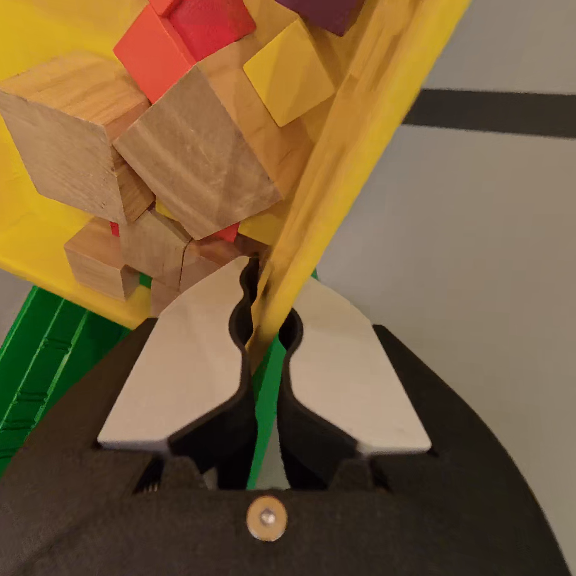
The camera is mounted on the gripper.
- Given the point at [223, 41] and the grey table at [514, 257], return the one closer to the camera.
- The point at [223, 41]
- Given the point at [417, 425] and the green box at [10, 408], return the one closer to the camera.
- The point at [417, 425]
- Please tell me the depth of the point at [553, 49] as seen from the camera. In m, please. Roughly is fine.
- 0.33 m
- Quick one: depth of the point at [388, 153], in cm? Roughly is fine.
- 34 cm
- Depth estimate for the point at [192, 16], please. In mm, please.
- 112 mm
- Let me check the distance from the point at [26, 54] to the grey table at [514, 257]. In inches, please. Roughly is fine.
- 13 in
